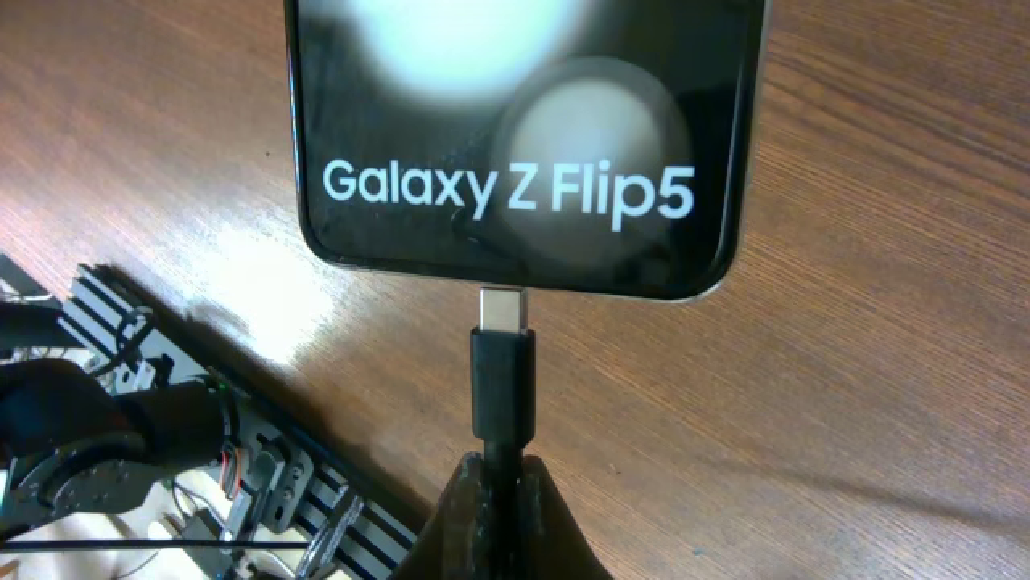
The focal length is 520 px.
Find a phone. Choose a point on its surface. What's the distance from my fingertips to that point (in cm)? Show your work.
Where the fingertips would meet: at (509, 480), depth ≈ 9.5 cm
Phone: at (523, 128), depth ≈ 7.3 cm
Ahead = object depth - fingertip depth = 7.3 - 9.5 = -2.2 cm
Right of the fingertips ≈ 0.2 cm
Down from the fingertips ≈ -5.7 cm
Straight-line distance = √(ahead² + right² + down²) = √((-2.2)² + 0.2² + (-5.7)²) = 6.1 cm
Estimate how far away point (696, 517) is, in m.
0.299
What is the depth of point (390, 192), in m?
0.082
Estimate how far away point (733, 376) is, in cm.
29.1
